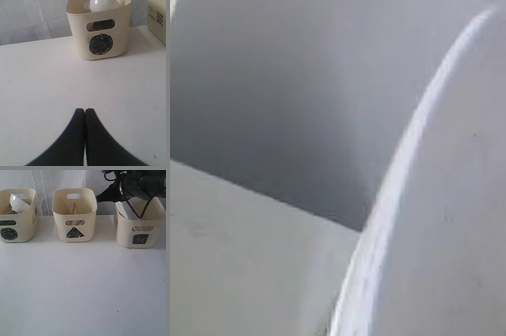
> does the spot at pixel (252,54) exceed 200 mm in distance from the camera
Yes.
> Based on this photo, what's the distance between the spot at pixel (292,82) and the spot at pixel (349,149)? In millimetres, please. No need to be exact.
52
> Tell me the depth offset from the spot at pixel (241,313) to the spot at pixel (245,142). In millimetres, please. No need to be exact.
80
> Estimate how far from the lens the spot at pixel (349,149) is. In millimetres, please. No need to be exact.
465
